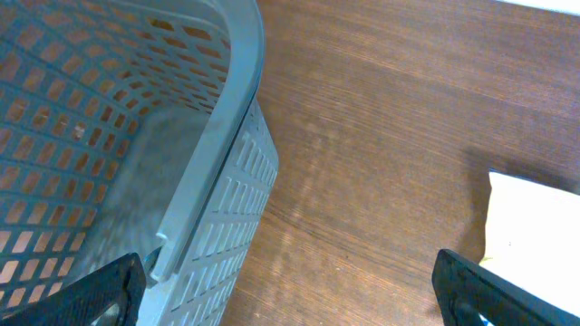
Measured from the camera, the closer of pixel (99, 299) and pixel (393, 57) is pixel (99, 299).
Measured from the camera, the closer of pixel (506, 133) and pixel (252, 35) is pixel (252, 35).
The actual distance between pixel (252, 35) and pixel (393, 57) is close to 348 mm.
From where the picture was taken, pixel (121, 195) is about 432 mm away.
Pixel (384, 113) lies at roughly 425 mm from the camera.
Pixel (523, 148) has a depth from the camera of 380 mm.
